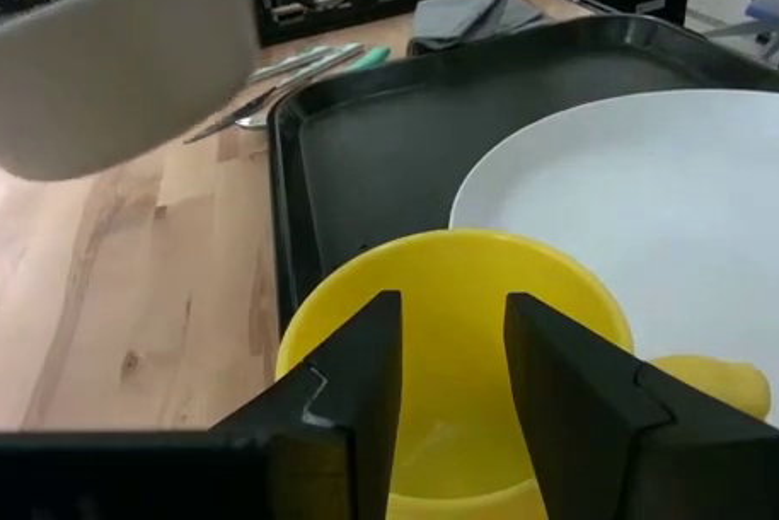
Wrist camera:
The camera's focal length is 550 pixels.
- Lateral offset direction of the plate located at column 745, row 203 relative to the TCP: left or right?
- Hmm, right.
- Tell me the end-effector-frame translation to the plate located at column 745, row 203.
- The fingertips will meet the plate located at column 745, row 203 after a gripper-frame move of 173 mm to the right, 38 mm down and 185 mm forward.
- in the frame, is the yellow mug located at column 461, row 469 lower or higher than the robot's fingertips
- In the frame, the yellow mug located at column 461, row 469 appears lower than the robot's fingertips.
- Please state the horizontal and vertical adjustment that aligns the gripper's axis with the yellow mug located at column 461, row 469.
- Shift 11 mm to the right and 101 mm down.
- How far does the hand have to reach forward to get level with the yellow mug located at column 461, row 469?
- Around 63 mm forward.
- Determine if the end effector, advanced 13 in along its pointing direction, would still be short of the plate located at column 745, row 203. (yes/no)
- no
